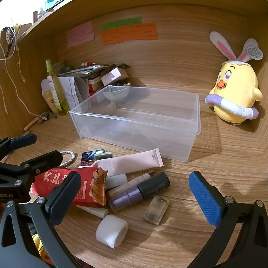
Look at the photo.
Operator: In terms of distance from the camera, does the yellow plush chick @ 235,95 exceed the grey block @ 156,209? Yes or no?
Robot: yes
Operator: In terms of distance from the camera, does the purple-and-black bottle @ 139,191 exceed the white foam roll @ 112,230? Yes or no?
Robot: yes
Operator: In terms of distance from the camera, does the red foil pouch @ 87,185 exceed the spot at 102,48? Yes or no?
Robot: no
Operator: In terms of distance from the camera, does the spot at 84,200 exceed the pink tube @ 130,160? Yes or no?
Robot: no
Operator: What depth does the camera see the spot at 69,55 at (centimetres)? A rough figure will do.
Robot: 44cm
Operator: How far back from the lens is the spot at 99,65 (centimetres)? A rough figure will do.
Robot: 41cm
